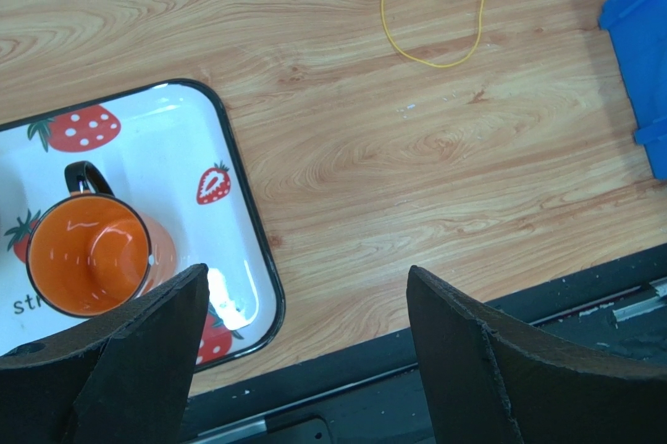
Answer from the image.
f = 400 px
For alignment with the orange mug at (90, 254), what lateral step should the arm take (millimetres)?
From here, 196 millimetres to the left.
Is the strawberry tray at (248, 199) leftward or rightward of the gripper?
I'd say left.
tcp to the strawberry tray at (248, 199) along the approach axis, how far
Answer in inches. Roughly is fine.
Around 7 inches forward.
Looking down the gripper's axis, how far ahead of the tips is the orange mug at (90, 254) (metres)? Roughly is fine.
0.13 metres in the pointing direction.
